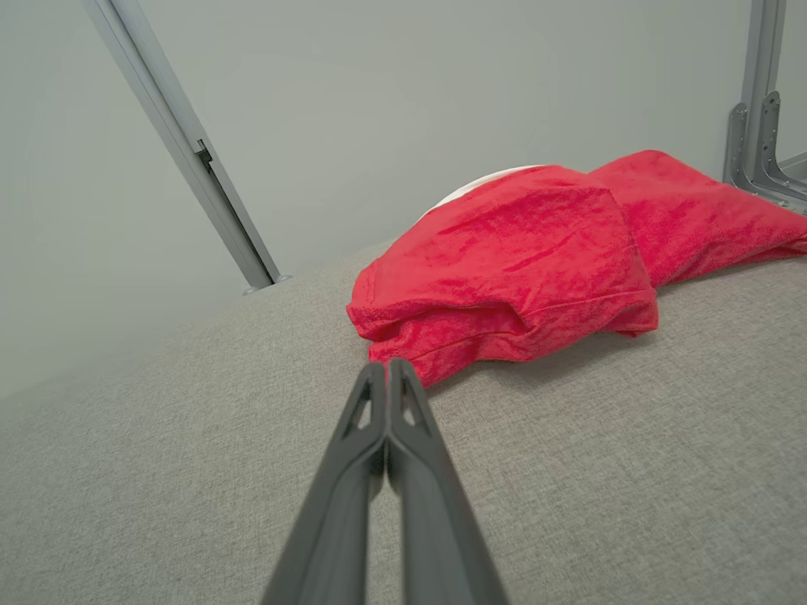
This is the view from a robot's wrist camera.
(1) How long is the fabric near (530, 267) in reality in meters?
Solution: approx. 0.277 m
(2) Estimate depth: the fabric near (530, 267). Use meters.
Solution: approx. 0.222 m
